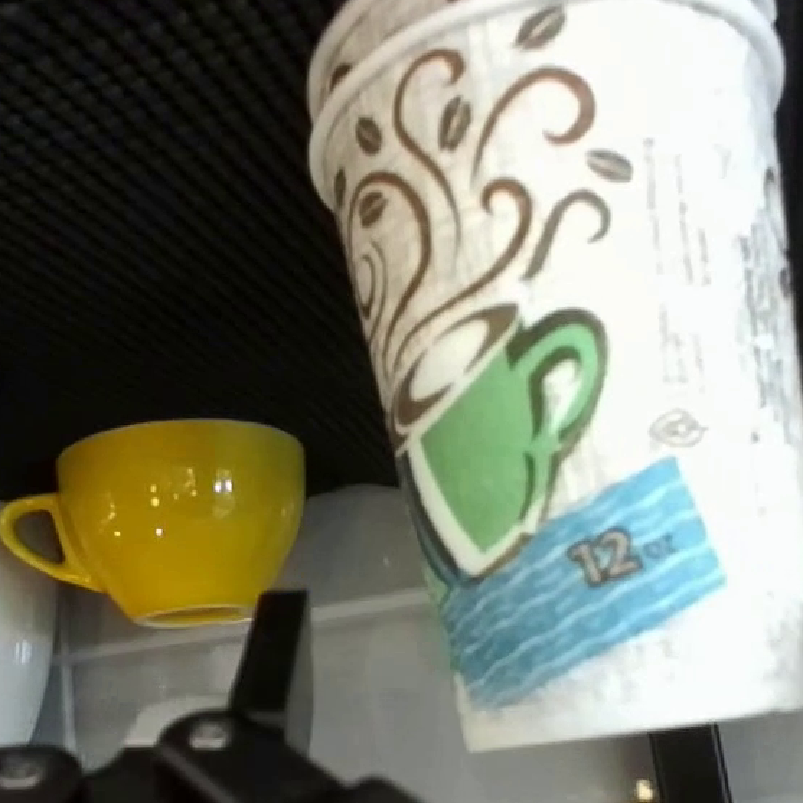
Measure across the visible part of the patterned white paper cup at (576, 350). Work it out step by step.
Real size ≈ 6.9 cm
Edge pixels: (373, 366), (794, 334)
Size in the image = √((794 - 373)² + (366 - 334)²) = 422 px
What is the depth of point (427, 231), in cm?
16.7
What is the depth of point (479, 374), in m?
0.163
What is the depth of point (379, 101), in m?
0.173
